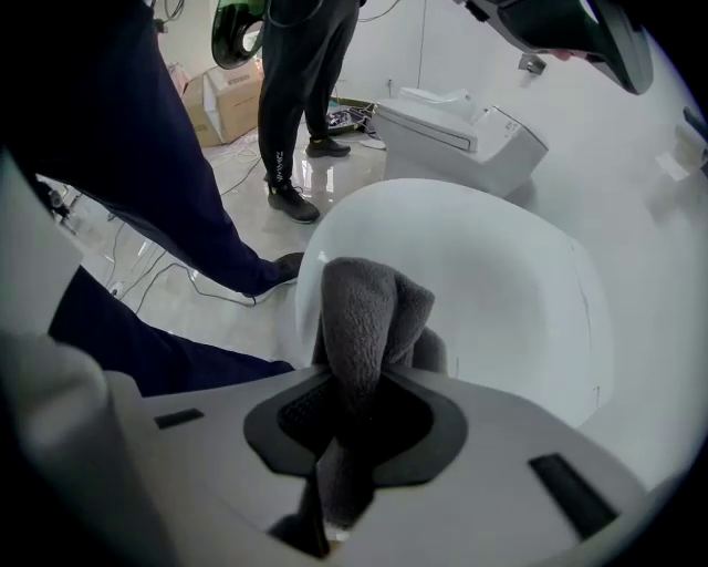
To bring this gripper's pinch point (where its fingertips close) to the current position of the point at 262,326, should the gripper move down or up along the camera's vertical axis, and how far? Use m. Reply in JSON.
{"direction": "down", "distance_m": 0.102}

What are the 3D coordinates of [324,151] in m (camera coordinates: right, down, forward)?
(-0.206, -0.846, 0.905)

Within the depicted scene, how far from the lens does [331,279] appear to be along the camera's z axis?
10.5cm

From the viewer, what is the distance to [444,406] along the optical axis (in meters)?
0.05

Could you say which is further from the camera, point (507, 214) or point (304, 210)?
point (304, 210)

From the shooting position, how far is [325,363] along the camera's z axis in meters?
0.10

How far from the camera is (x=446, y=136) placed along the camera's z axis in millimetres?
455

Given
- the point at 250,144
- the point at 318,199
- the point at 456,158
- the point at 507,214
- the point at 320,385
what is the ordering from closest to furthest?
the point at 320,385, the point at 507,214, the point at 456,158, the point at 318,199, the point at 250,144

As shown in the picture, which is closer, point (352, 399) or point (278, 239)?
point (352, 399)

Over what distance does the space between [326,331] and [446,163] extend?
80.1 cm

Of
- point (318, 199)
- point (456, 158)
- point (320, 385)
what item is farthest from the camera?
point (318, 199)

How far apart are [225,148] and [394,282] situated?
1.76m

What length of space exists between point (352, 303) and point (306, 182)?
38.44 inches

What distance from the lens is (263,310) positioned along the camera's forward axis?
1.855 feet

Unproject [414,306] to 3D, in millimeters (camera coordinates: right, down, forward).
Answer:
(41, 17, 115)

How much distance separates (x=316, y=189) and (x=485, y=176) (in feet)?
2.63

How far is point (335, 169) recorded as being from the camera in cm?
90.4

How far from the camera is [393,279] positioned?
0.11m

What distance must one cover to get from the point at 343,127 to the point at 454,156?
1.01 metres

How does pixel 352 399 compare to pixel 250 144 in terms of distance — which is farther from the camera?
pixel 250 144

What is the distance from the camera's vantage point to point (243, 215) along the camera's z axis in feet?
2.33

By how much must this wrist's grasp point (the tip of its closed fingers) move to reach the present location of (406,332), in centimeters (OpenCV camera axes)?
(4.2, -1.8, 0.6)

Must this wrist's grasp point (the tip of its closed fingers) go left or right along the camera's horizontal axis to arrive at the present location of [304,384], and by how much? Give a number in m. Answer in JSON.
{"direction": "left", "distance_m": 0.018}

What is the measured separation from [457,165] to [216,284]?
1112 millimetres

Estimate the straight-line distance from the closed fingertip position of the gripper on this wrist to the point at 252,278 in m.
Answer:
0.44

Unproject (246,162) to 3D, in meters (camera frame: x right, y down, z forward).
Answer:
(-0.751, -0.819, 0.869)

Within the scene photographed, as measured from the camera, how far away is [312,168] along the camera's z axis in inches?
35.00
